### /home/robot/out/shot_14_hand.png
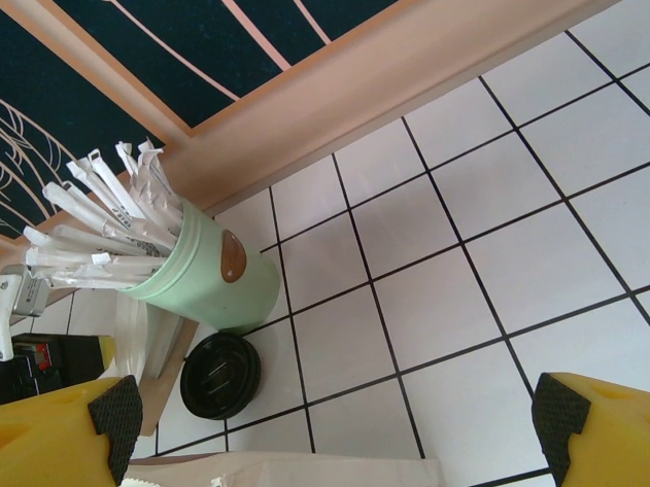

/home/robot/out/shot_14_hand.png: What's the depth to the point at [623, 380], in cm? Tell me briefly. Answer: I'd say 29.5 centimeters.
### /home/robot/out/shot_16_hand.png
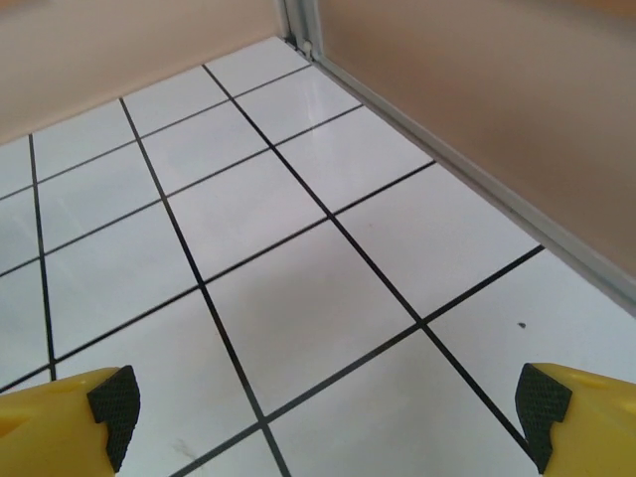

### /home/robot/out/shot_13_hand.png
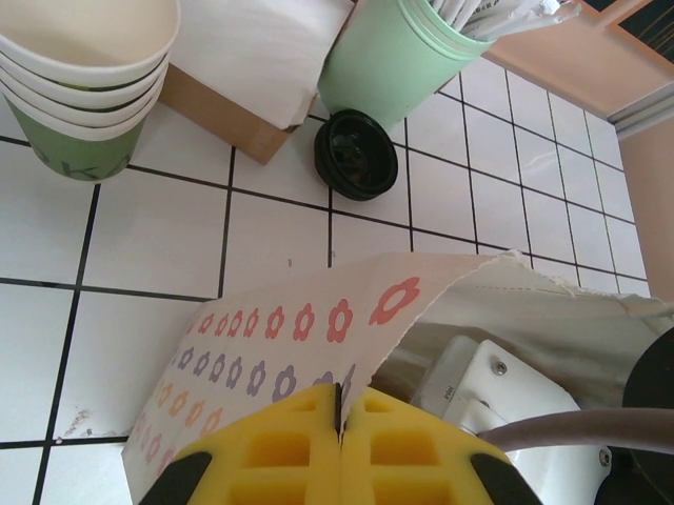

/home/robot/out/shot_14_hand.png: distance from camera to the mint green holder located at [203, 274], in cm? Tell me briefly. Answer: 38.5 centimeters or so.
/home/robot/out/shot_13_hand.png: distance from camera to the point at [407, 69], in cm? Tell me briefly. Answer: Looks like 36.2 centimeters.
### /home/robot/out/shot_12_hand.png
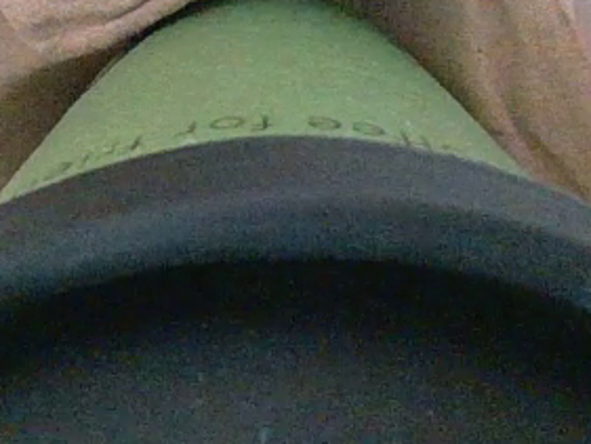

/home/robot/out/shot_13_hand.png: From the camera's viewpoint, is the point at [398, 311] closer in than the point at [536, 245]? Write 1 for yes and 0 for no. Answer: 1
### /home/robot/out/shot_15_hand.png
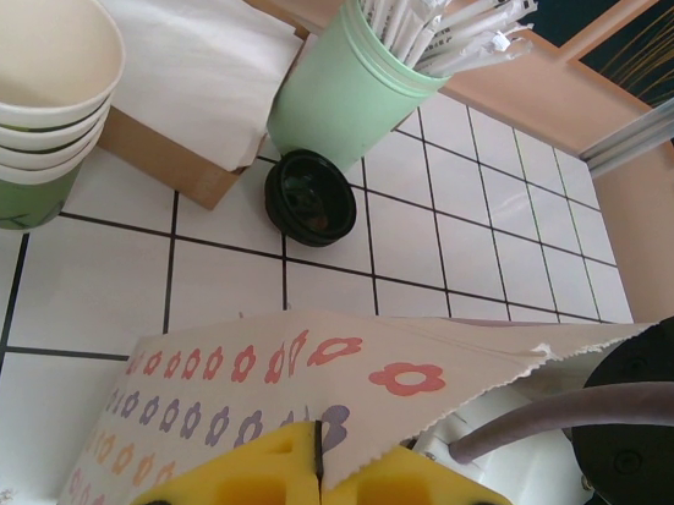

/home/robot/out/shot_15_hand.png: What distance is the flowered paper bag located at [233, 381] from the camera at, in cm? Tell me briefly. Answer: Estimated at 16.1 centimeters.
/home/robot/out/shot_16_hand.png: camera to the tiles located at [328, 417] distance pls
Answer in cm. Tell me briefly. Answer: Maybe 19.5 centimeters.
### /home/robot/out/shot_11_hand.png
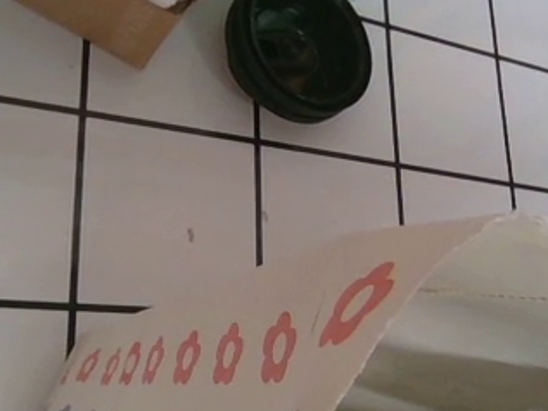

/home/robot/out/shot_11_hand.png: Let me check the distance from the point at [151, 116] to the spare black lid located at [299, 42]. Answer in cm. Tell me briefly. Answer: Around 10.4 centimeters, point to point.
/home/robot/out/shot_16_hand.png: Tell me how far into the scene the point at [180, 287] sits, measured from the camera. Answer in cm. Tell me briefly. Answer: That's 25.9 centimeters.
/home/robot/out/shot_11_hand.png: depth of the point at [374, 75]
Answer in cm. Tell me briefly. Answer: It's about 45.1 centimeters away.
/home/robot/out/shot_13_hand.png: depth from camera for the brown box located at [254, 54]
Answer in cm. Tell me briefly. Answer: I'd say 36.0 centimeters.
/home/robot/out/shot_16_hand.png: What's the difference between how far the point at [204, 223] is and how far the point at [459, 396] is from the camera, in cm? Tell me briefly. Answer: Roughly 10.1 centimeters farther from the camera.
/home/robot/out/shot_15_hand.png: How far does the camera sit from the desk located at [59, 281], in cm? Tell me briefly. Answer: It's roughly 32.0 centimeters from the lens.
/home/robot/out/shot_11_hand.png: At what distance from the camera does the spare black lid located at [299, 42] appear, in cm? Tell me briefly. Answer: It's roughly 41.0 centimeters from the lens.
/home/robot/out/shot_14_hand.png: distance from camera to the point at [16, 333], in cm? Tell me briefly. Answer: The camera is 71.4 centimeters from the point at [16, 333].
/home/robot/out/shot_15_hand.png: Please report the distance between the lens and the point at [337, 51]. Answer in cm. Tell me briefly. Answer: About 39.0 centimeters from the camera.
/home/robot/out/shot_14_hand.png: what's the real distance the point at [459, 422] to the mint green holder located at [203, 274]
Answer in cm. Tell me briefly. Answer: Roughly 26.1 centimeters in a straight line.
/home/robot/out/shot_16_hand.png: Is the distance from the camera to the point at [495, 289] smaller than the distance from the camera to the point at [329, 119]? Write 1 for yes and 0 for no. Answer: 1
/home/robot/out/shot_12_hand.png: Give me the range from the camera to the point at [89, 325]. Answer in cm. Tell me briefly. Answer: 5.5 centimeters from the camera.
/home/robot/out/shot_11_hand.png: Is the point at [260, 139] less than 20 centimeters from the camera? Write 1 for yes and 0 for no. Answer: 0
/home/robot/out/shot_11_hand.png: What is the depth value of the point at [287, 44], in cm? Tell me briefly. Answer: I'd say 40.4 centimeters.
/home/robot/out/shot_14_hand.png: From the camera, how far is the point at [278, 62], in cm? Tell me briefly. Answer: 46.6 centimeters from the camera.
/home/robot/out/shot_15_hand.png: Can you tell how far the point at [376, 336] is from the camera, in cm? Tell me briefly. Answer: It's roughly 11.4 centimeters from the lens.
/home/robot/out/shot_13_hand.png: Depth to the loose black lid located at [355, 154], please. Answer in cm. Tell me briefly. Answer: Roughly 42.3 centimeters.
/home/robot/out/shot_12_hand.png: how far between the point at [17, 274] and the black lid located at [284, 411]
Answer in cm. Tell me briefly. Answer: About 2.0 centimeters.
